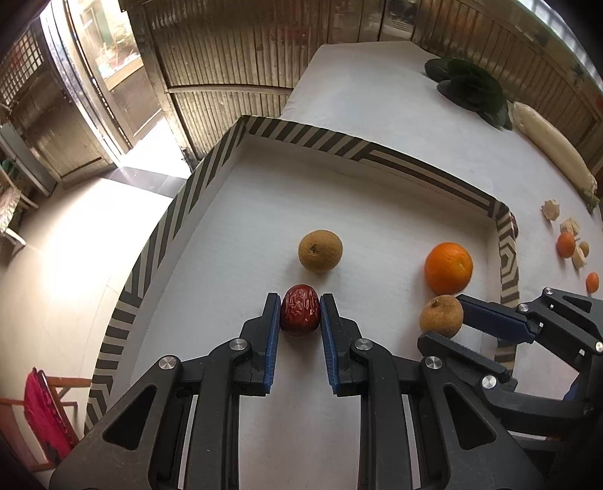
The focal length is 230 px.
### Of the red date at (300,311) and the striped tray at (415,160), which has the smaller depth? Answer in a sentence.
The red date is closest.

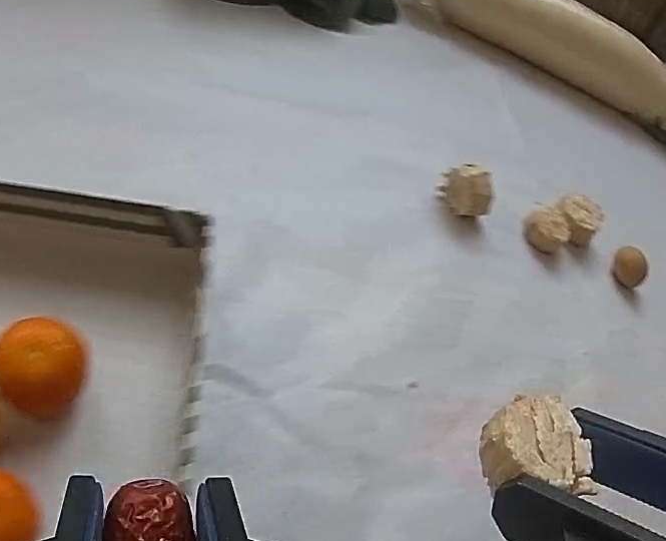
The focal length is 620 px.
### Of the spot at (551,330) and the spot at (497,535), which has the smaller depth? Answer in a sentence.
The spot at (497,535) is closest.

